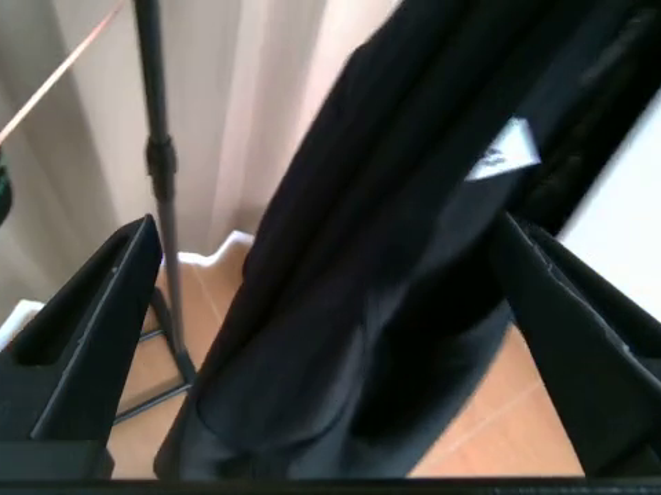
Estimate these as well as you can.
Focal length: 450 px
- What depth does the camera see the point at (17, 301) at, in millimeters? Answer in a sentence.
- Looking through the camera, the point at (17, 301) is about 1022 mm away.
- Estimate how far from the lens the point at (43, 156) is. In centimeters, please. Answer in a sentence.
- Along the camera's viewing axis, the point at (43, 156) is 74.2 cm out.
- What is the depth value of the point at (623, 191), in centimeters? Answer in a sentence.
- The point at (623, 191) lies at roughly 110.3 cm from the camera.
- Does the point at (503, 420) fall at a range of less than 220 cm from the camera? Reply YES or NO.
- YES
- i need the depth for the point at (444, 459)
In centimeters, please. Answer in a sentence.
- Relative to the camera, the point at (444, 459) sits at a depth of 124.5 cm.
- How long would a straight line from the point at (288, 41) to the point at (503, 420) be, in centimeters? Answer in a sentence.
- The point at (288, 41) and the point at (503, 420) sit about 116.8 cm from each other.
